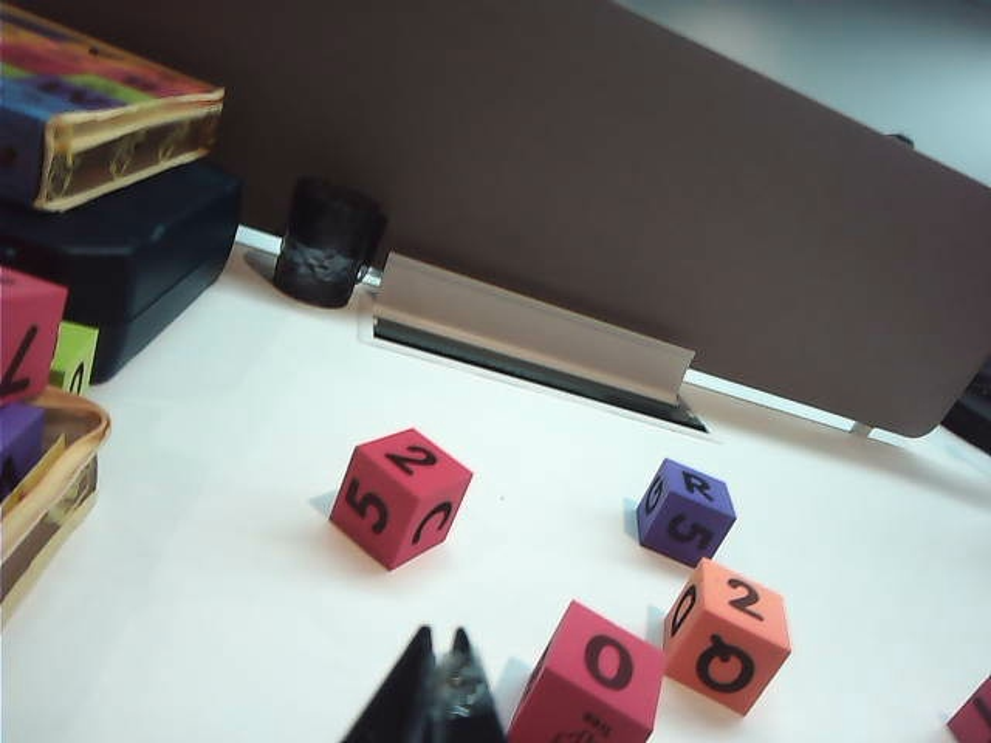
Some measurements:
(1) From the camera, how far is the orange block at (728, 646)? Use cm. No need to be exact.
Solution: About 38 centimetres.
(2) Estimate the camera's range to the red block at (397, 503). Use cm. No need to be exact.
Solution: About 37 centimetres.
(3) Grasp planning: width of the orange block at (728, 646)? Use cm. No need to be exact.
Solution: About 7 centimetres.
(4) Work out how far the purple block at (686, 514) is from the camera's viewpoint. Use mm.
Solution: About 492 millimetres.
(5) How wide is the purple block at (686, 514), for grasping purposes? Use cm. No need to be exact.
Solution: About 6 centimetres.
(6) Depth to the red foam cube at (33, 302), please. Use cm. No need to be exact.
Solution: About 30 centimetres.
